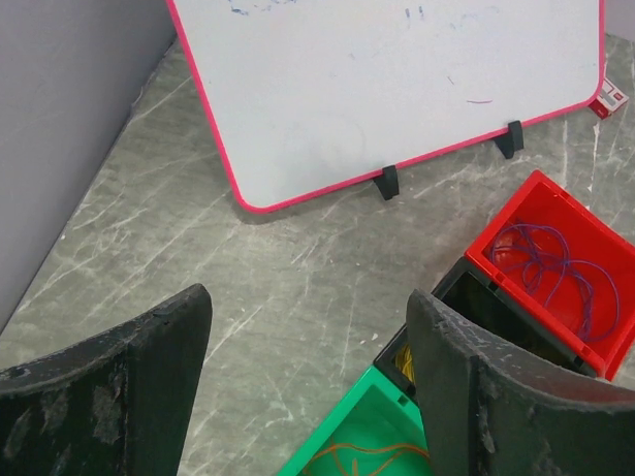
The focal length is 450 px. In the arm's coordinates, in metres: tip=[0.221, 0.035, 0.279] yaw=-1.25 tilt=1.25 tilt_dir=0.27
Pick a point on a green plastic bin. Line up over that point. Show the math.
Green plastic bin: pixel (374, 419)
Going straight down, the gripper lands at: (279, 364)
Error right in the picture ≈ 0.085 m
Error up in the picture ≈ -0.047 m
Picture right, in the arm's axes = (cos(yaw), sin(yaw)) = (cos(-1.25), sin(-1.25)) = (0.315, -0.949)
Picture up, in the arm's axes = (-sin(yaw), cos(yaw)) = (0.949, 0.315)
Move = error right * picture right + error up * picture up = 0.085 * (0.315, -0.949) + (-0.047) * (0.949, 0.315) = (-0.018, -0.095) m
New position = tip + move = (0.221, 0.035) + (-0.018, -0.095) = (0.203, -0.060) m
Length of the move = sqrt((-0.018)^2 + (-0.095)^2) = 0.097 m
Lined up before moving (within 0.02 m)? 0.097 >= 0.02, so no
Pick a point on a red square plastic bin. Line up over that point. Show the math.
Red square plastic bin: pixel (541, 205)
Going straight down, the gripper lands at: (279, 364)
Error right in the picture ≈ 0.242 m
Error up in the picture ≈ 0.145 m
Picture right, in the arm's axes = (cos(yaw), sin(yaw)) = (cos(-1.25), sin(-1.25)) = (0.315, -0.949)
Picture up, in the arm's axes = (-sin(yaw), cos(yaw)) = (0.949, 0.315)
Move = error right * picture right + error up * picture up = 0.242 * (0.315, -0.949) + 0.145 * (0.949, 0.315) = (0.214, -0.184) m
New position = tip + move = (0.221, 0.035) + (0.214, -0.184) = (0.435, -0.149) m
Length of the move = sqrt(0.214^2 + (-0.184)^2) = 0.282 m
Lined up before moving (within 0.02 m)? 0.282 >= 0.02, so no
